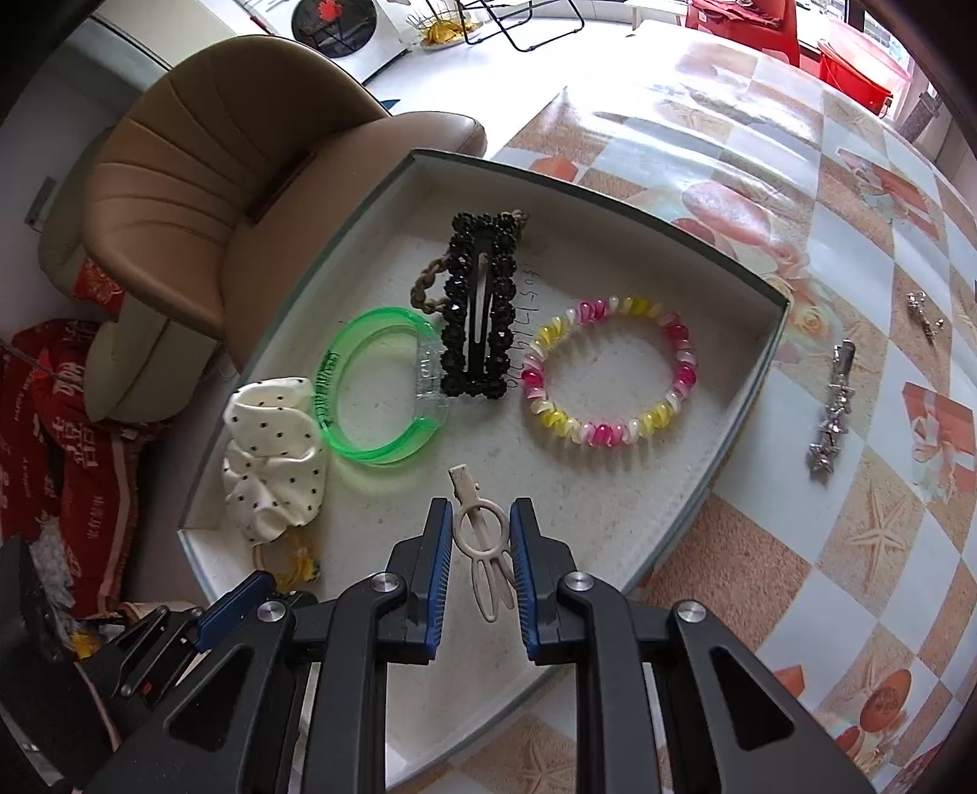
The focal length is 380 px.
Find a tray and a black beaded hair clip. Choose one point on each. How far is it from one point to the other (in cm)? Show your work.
Tray: at (622, 506), depth ~ 13.8 cm
Black beaded hair clip: at (483, 244), depth ~ 14.6 cm
Gap in the image plane ~ 12.1 cm
Depth gap = 14.6 - 13.8 = 0.8 cm
Straight-line distance = sqrt(gap in the image plane**2 + depth gap**2) = sqrt(12.1**2 + 0.8**2) = 12.1 cm
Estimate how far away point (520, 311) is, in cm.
16.7
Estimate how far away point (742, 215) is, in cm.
14.2
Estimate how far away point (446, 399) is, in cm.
16.3
